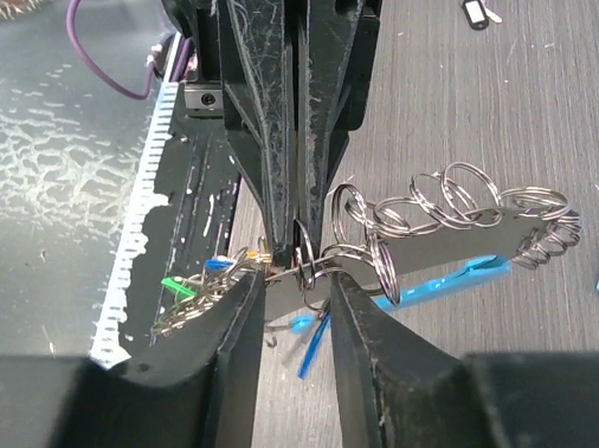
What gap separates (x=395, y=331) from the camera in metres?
0.094

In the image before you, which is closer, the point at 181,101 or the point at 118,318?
the point at 118,318

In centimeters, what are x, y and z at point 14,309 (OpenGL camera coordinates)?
(-32.2, -9.7, -52.4)

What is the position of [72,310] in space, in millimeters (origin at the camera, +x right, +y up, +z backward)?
(-249, -95, -510)

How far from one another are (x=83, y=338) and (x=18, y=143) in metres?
0.294

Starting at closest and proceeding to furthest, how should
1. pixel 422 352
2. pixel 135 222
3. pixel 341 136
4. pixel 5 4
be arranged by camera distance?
1. pixel 422 352
2. pixel 341 136
3. pixel 135 222
4. pixel 5 4

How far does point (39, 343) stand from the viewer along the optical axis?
1.649 ft

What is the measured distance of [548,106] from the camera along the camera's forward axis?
491 mm

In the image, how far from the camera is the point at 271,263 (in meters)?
0.151

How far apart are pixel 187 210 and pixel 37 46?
0.382m

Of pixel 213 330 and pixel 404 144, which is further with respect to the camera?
pixel 404 144

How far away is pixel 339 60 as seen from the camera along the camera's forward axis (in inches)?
5.78

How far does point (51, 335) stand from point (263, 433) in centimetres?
25.9

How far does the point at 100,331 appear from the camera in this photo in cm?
49.5

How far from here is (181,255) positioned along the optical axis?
1.671ft

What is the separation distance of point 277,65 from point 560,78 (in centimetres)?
47.2

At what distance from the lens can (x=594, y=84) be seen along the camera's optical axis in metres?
0.490
